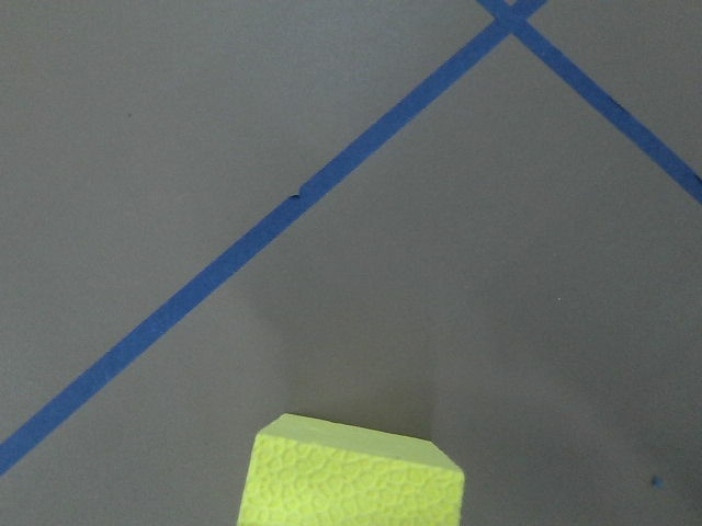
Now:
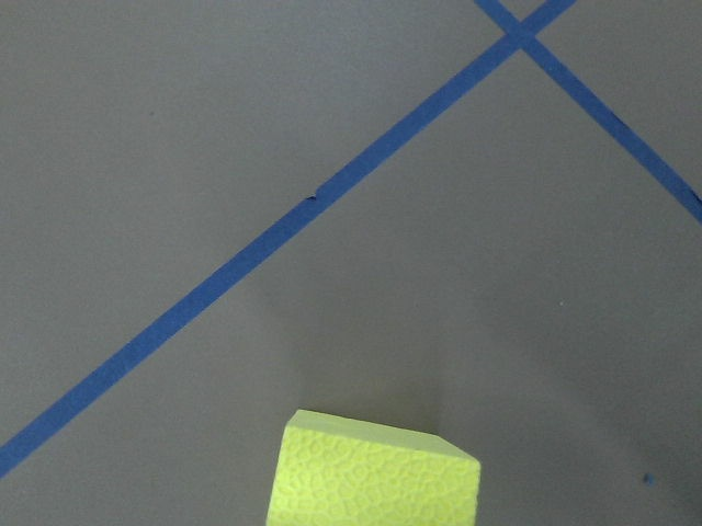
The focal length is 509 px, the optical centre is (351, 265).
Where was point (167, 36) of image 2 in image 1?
[144, 35]
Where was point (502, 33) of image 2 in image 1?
[492, 18]
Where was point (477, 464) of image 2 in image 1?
[461, 474]
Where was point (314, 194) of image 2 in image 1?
[297, 192]
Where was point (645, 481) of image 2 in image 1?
[653, 484]
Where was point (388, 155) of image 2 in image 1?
[374, 149]
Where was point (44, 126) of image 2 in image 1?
[21, 132]
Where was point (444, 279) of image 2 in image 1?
[435, 277]
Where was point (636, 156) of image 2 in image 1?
[636, 141]
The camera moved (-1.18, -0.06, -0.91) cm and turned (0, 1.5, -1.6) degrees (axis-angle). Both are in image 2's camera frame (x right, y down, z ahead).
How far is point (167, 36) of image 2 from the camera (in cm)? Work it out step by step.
Same point in image 1: (144, 35)
Lens distortion: small
Corrected for the turn = (144, 35) rotated by (0, -1.5, 1.6) degrees = (135, 27)
Disparity in x = 135 − 167 = -32 px
Pixels from centre = 135 − 351 = -216 px
Depth = (focal length × move right − pixels from centre × move ahead) ÷ disparity = (509 × (-1.18) − (-216) × (-0.91)) ÷ (-32) = (-600.62 − 196.56) ÷ (-32) = -797.18 ÷ (-32) = 24.9 cm
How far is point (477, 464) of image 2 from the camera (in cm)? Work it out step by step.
Same point in image 1: (461, 474)
Lens distortion: small
Corrected for the turn = (461, 474) rotated by (0, -1.5, 1.6) degrees = (441, 476)
Disparity in x = 441 − 477 = -36 px
Pixels from centre = 441 − 351 = 90 px
Depth = (focal length × move right − pixels from centre × move ahead) ÷ disparity = (509 × (-1.18) − 90 × (-0.91)) ÷ (-36) = (-600.62 − (-81.9)) ÷ (-36) = -518.72 ÷ (-36) = 14.4 cm
